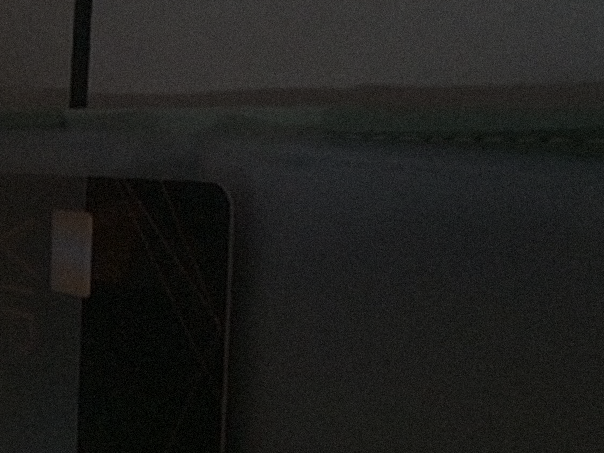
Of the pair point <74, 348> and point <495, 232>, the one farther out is point <74, 348>.
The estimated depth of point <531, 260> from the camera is 83 mm.
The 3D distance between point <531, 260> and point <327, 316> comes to 23 mm.
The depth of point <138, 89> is 115 mm.
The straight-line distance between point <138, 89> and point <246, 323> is 37 mm.
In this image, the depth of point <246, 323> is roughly 102 mm.
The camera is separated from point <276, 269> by 100 mm.
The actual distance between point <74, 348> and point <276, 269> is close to 33 mm.
